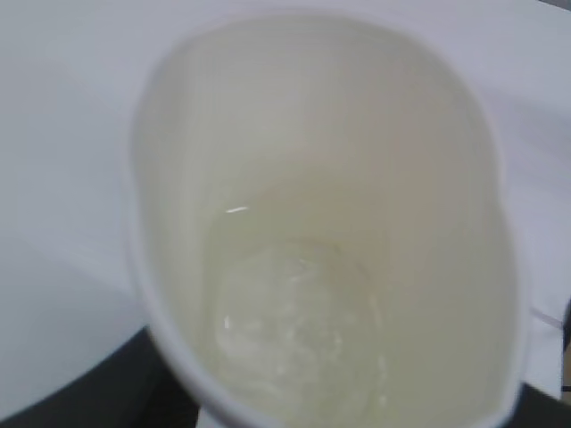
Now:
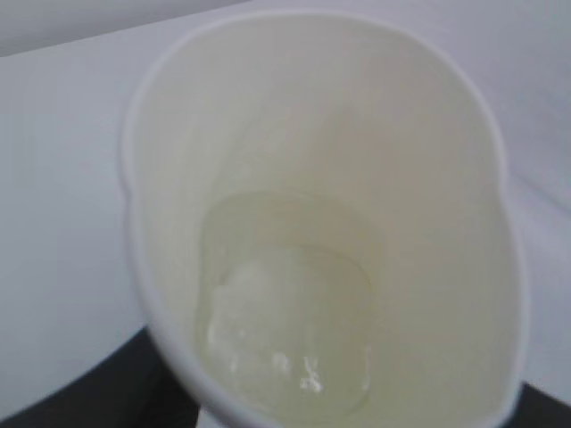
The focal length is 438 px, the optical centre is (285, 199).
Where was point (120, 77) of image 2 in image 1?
out of view
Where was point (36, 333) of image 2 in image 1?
out of view
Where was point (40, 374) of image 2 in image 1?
out of view
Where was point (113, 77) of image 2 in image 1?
out of view
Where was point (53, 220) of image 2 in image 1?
out of view
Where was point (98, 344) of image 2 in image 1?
out of view
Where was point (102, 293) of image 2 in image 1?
out of view
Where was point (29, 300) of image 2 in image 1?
out of view
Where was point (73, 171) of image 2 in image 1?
out of view
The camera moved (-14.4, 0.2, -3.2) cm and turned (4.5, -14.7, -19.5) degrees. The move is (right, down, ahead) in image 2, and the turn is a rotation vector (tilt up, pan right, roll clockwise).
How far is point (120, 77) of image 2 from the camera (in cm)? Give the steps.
Same point in image 1: out of view, so can't triangulate
Depth by eye ≈ 37.4 cm
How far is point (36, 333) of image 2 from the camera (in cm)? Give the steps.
Same point in image 1: out of view, so can't triangulate
Depth by eye ≈ 22.5 cm
